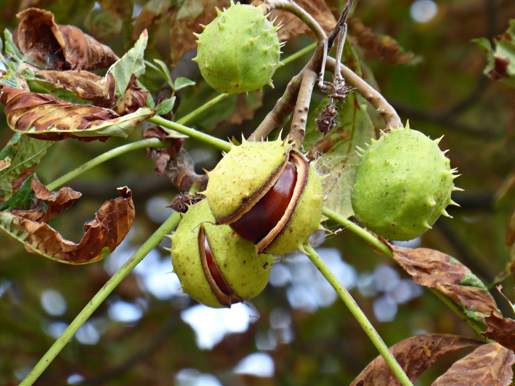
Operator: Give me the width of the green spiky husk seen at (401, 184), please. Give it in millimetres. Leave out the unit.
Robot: 50
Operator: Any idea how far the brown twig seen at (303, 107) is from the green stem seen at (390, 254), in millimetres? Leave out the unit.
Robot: 108
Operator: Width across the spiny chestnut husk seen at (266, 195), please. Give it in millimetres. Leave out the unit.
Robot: 51
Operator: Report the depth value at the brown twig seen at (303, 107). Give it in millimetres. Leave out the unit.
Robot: 374
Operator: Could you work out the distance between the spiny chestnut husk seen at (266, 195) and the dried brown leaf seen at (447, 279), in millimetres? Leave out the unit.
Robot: 125
